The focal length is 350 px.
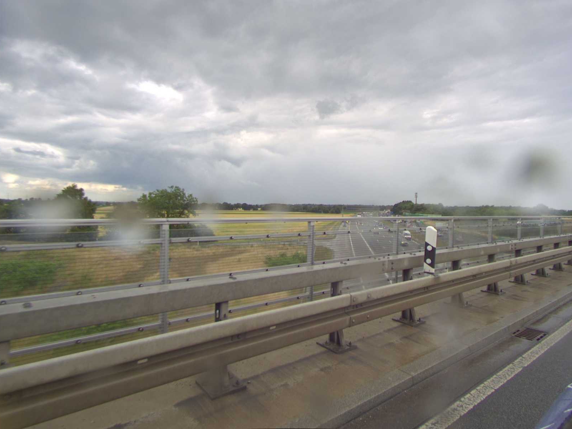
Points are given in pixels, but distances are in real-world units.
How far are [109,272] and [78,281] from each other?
12.9 feet

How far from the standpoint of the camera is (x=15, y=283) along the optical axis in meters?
52.7

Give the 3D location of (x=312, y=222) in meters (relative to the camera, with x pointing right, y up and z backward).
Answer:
(0.36, -0.11, -4.72)

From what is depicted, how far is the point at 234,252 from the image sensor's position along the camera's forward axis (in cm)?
7448

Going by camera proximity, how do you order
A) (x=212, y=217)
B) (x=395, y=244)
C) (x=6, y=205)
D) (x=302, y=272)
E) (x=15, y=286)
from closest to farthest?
(x=212, y=217) < (x=395, y=244) < (x=302, y=272) < (x=15, y=286) < (x=6, y=205)

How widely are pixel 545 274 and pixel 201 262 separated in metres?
57.1

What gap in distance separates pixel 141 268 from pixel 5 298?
54.2 feet

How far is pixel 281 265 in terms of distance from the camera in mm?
44919

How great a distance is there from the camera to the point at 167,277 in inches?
1790

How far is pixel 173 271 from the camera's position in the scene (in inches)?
2045

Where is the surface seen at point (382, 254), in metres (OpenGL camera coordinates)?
(1.57, -0.62, -5.74)

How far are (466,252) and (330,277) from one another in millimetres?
40664

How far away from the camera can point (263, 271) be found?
4795 centimetres

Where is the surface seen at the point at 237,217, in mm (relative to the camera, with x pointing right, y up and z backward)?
(-548, -33, -4030)

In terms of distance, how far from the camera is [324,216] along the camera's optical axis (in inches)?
192

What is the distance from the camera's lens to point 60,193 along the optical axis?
80140 millimetres

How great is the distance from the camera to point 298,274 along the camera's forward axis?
45.6 metres

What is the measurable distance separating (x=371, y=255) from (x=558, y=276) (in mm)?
4978

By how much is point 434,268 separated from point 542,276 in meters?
2.70

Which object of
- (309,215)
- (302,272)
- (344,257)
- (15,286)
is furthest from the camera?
(15,286)

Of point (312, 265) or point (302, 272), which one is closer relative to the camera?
point (302, 272)

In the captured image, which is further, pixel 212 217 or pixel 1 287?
pixel 1 287

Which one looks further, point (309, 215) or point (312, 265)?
point (312, 265)
